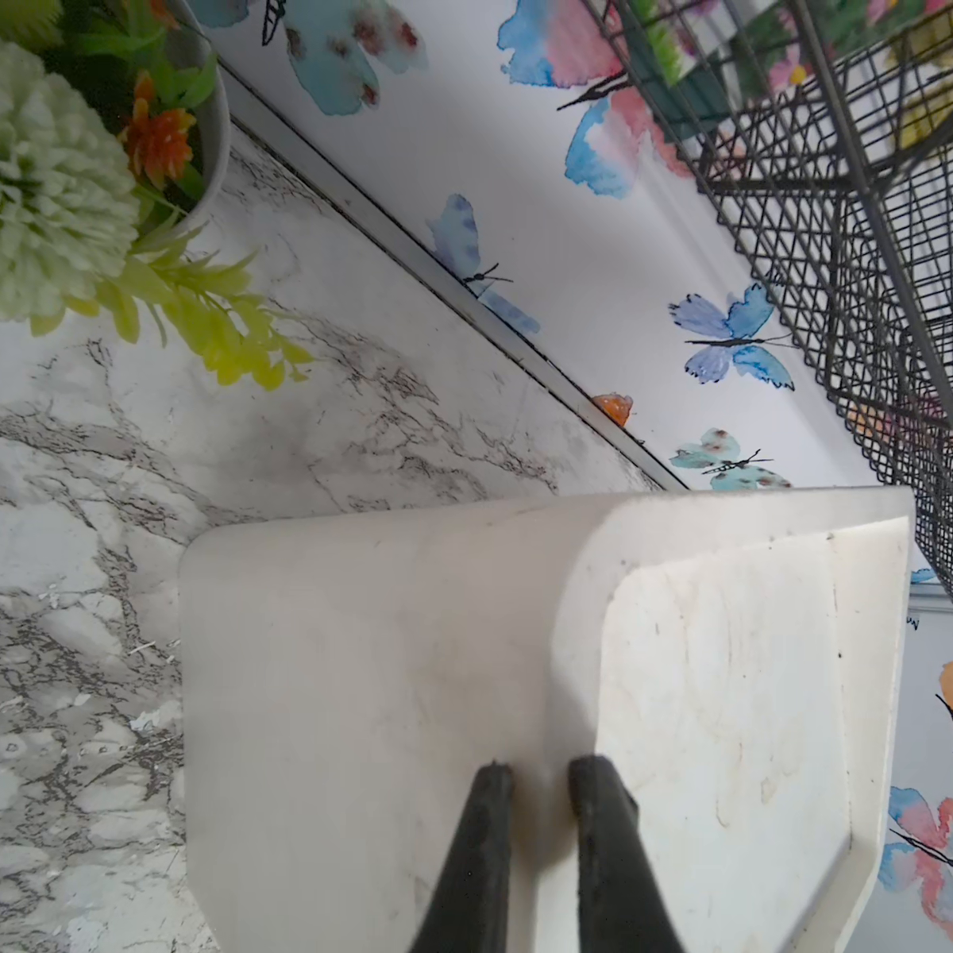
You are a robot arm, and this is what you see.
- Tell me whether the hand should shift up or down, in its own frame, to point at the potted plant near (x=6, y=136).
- Up.
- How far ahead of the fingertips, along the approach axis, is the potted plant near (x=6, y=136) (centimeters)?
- 8.5 cm.
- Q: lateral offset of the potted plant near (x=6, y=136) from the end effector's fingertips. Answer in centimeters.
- Left by 12.2 cm.
